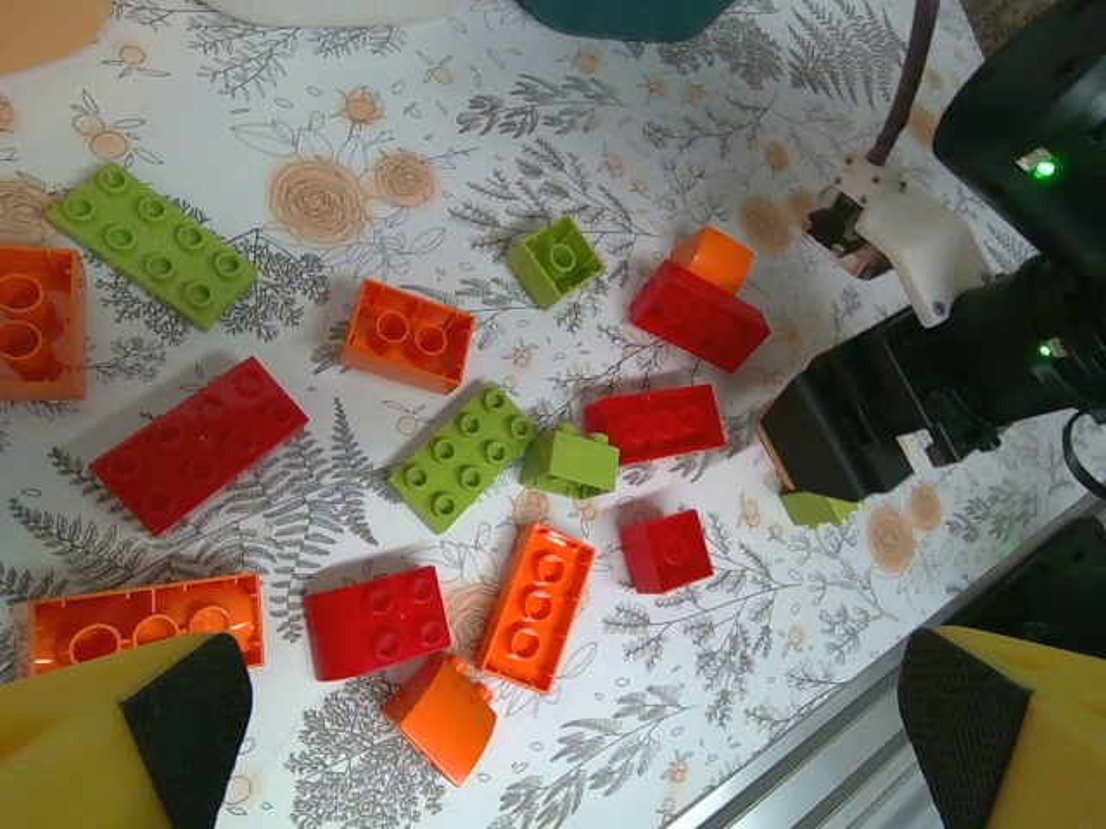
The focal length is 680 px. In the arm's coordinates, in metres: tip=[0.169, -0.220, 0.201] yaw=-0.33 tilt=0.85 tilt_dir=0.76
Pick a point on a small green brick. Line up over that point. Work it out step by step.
Small green brick: at (451, 470)
Going straight down, the gripper lands at: (350, 631)
Gap right in the image: about 0.038 m
Gap up in the image: about 0.063 m
Image right, in the arm's axes = (cos(yaw), sin(yaw)) = (cos(-0.33), sin(-0.33)) = (0.946, -0.324)
Image up, in the arm's axes = (-sin(yaw), cos(yaw)) = (0.324, 0.946)
Move = gap right * image right + gap up * image up = 0.038 * (0.946, -0.324) + 0.063 * (0.324, 0.946) = (0.056, 0.047) m
New position = tip + move = (0.169, -0.220) + (0.056, 0.047) = (0.225, -0.173) m
Length of the move = sqrt(0.056^2 + 0.047^2) = 0.073 m
Already lined up (within 0.02 m)? 0.073 >= 0.02, so no
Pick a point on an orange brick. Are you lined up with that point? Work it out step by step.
Orange brick: at (405, 337)
Going straight down, the gripper lands at: (350, 631)
Gap right in the image: about 0.012 m
Gap up in the image: about 0.112 m
Image right, in the arm's axes = (cos(yaw), sin(yaw)) = (cos(-0.33), sin(-0.33)) = (0.946, -0.324)
Image up, in the arm's axes = (-sin(yaw), cos(yaw)) = (0.324, 0.946)
Move = gap right * image right + gap up * image up = 0.012 * (0.946, -0.324) + 0.112 * (0.324, 0.946) = (0.048, 0.102) m
New position = tip + move = (0.169, -0.220) + (0.048, 0.102) = (0.217, -0.118) m
Length of the move = sqrt(0.048^2 + 0.102^2) = 0.113 m
Lined up (within 0.02 m)? 0.113 >= 0.02, so no
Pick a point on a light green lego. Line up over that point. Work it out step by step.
Light green lego: at (113, 215)
Going straight down, the gripper lands at: (350, 631)
Gap right in the image: about -0.094 m
Gap up in the image: about 0.147 m
Image right, in the arm's axes = (cos(yaw), sin(yaw)) = (cos(-0.33), sin(-0.33)) = (0.946, -0.324)
Image up, in the arm's axes = (-sin(yaw), cos(yaw)) = (0.324, 0.946)
Move = gap right * image right + gap up * image up = -0.094 * (0.946, -0.324) + 0.147 * (0.324, 0.946) = (-0.041, 0.170) m
New position = tip + move = (0.169, -0.220) + (-0.041, 0.170) = (0.128, -0.050) m
Length of the move = sqrt((-0.041)^2 + 0.170^2) = 0.175 m
Already lined up (within 0.02 m)? 0.175 >= 0.02, so no
